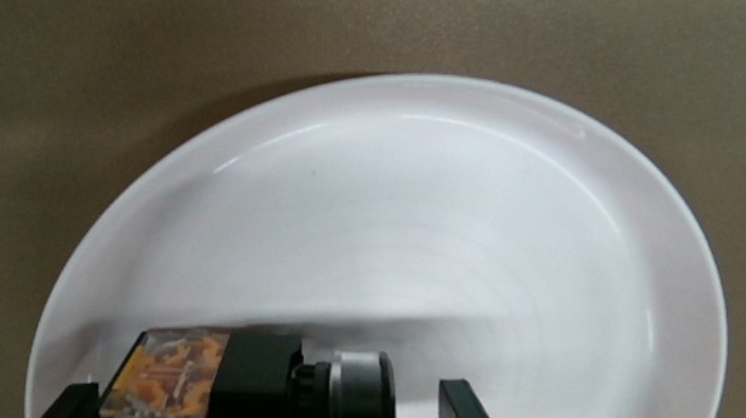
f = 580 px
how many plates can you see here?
there's one plate in view.
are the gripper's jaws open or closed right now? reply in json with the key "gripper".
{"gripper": "open"}
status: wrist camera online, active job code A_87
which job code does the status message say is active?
the active job code is A_87.
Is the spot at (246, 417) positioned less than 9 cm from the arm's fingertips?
Yes
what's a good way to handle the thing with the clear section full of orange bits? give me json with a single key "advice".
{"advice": "hold it gently around the solid black part and avoid squeezing the clear section"}
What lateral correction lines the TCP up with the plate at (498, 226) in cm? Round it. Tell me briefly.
Approximately 6 cm right.
